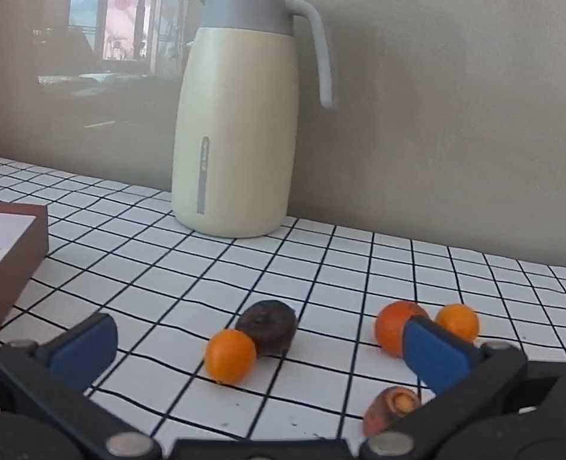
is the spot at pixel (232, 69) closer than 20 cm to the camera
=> Nope.
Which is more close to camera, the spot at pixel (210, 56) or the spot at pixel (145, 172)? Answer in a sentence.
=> Checking the spot at pixel (210, 56) against the spot at pixel (145, 172), the one with less depth is the spot at pixel (210, 56).
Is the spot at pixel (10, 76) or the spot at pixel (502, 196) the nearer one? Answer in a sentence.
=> Of the spot at pixel (10, 76) and the spot at pixel (502, 196), the shallower in depth is the spot at pixel (502, 196).
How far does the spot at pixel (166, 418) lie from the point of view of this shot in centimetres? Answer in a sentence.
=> From where the picture was taken, the spot at pixel (166, 418) is about 22.6 cm away.
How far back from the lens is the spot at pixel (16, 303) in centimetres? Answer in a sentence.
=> From the viewpoint of this photo, the spot at pixel (16, 303) is 29.7 cm away.
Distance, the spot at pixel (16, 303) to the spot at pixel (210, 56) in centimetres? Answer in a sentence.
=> The real-world distance between the spot at pixel (16, 303) and the spot at pixel (210, 56) is approximately 29.4 cm.
